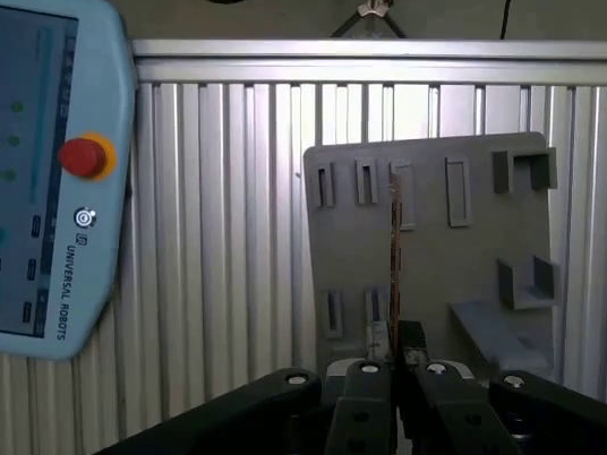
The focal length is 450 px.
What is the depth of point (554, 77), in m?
0.383
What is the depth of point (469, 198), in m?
0.376
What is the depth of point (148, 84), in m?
0.380
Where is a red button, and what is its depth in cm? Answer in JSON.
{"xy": [80, 156], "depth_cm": 33.2}
